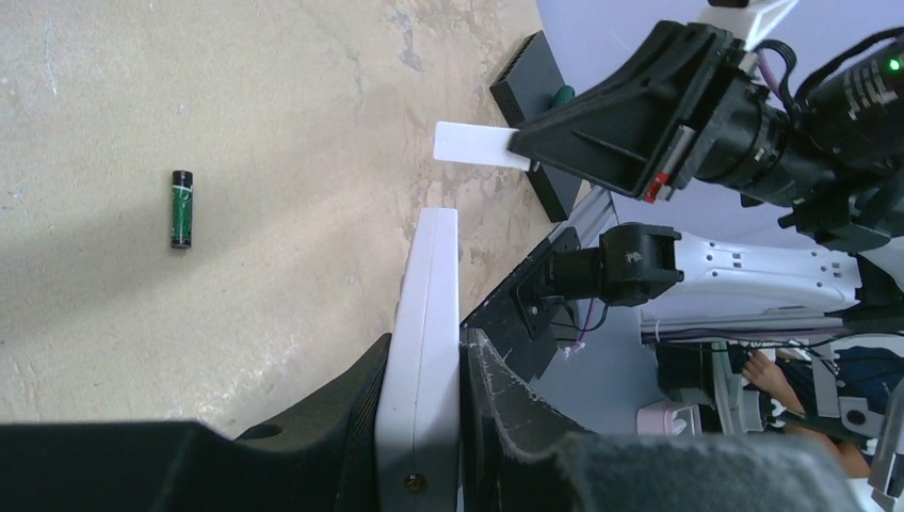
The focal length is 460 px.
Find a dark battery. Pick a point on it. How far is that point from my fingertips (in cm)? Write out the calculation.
Where the fingertips would meet: at (434, 335), depth ≈ 14.8 cm
Dark battery: at (183, 181), depth ≈ 25.3 cm
Ahead = object depth - fingertip depth = 25.3 - 14.8 = 10.5 cm
Right of the fingertips ≈ -14.5 cm
Down from the fingertips ≈ -6.8 cm
Distance = sqrt(ahead^2 + right^2 + down^2) = sqrt(10.5^2 + (-14.5)^2 + (-6.8)^2) = 19.2 cm
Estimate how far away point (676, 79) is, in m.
0.254
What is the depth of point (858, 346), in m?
0.751
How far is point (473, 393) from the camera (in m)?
0.095
